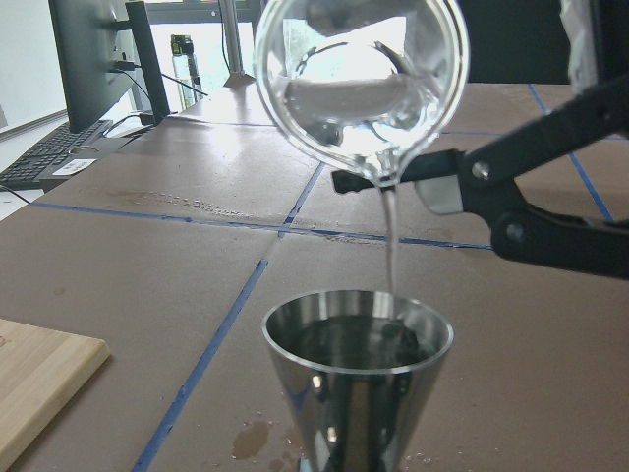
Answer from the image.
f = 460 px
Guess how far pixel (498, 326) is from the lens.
about 41.7 cm

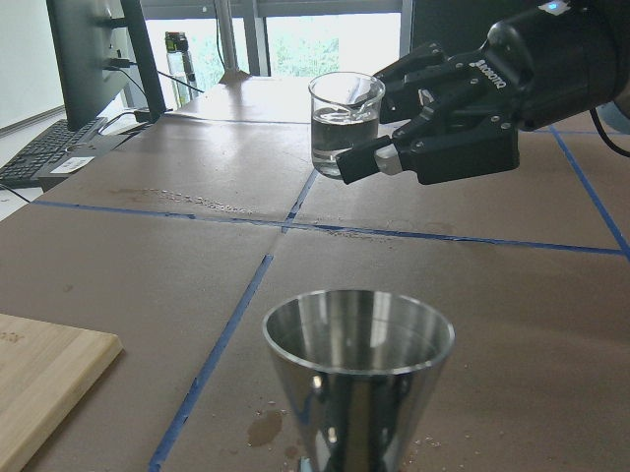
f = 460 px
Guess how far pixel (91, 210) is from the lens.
about 65.3 cm

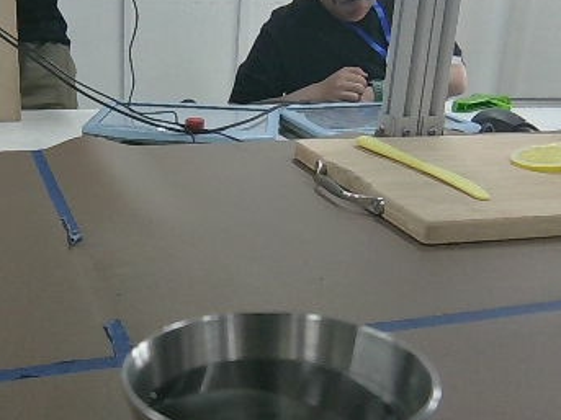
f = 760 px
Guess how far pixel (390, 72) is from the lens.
about 81.5 cm

